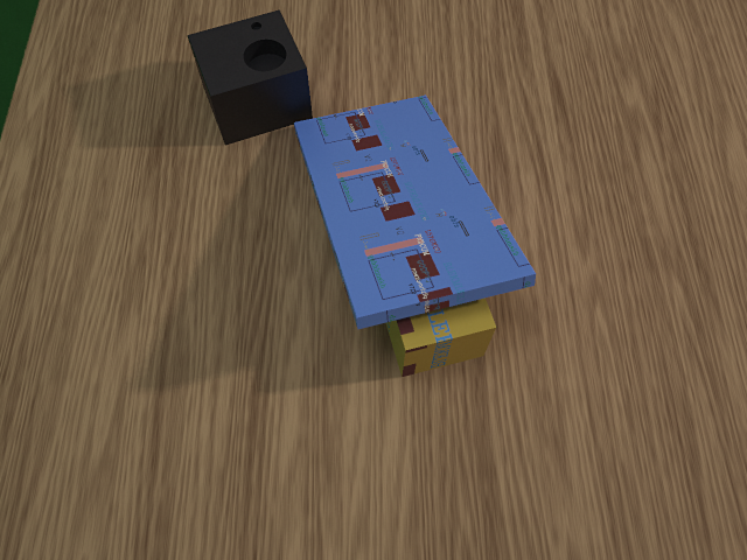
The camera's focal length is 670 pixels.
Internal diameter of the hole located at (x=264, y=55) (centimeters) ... 3
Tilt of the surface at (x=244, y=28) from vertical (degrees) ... 89
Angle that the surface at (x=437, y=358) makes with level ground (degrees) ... 90
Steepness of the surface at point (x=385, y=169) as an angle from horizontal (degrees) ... 19
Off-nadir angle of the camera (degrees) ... 26
